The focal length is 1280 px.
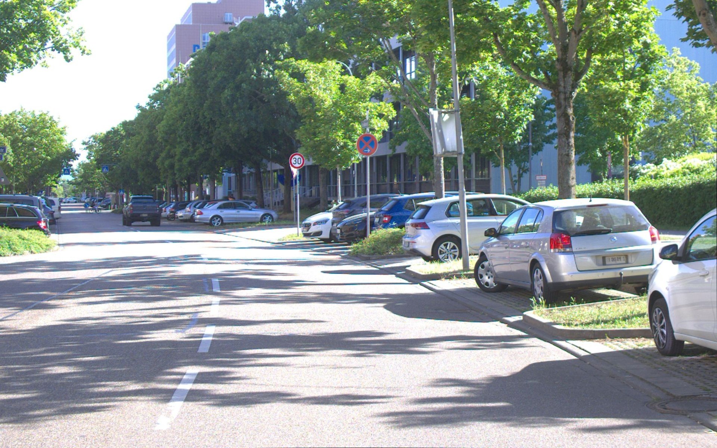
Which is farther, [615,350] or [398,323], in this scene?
[398,323]

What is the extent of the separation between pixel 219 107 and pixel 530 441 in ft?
199

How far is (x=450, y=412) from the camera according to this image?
941 cm

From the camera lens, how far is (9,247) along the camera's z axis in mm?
37164

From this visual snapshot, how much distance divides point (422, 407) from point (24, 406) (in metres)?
3.03

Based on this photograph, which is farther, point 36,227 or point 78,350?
point 36,227

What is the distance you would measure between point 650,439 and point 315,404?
2616 millimetres

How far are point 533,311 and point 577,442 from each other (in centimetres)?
920

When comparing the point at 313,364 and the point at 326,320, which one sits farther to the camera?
the point at 326,320

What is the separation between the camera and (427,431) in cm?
862

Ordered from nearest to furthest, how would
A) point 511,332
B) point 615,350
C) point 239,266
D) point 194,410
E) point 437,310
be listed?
point 194,410
point 615,350
point 511,332
point 437,310
point 239,266

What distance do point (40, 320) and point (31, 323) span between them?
14.7 inches

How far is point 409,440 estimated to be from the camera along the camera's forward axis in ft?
27.4

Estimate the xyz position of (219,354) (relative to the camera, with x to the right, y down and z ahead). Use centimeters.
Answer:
(-137, 135, 1282)

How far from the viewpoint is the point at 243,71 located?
6846 cm

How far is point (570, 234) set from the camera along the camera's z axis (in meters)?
17.5

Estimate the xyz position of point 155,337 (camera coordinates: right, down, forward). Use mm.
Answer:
(-2274, 1332, 14522)

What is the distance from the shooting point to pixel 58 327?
51.5 ft

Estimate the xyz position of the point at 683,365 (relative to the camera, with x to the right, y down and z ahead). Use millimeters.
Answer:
(3025, 1342, 11837)

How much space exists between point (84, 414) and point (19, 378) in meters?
2.20

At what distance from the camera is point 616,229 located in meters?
17.2

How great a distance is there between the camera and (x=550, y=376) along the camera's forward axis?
37.6ft

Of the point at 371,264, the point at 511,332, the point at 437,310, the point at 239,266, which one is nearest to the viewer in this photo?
the point at 511,332
